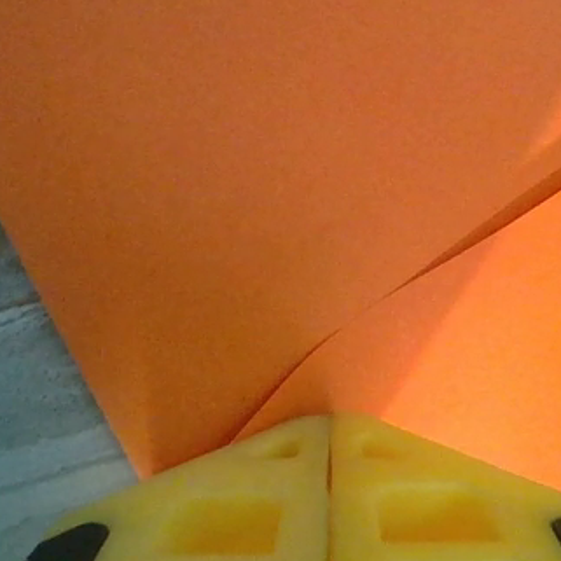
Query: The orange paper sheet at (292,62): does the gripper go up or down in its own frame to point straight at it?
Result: up
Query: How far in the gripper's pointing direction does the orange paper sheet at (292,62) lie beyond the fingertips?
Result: 0.009 m
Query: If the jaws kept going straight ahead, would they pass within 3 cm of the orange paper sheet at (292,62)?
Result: no
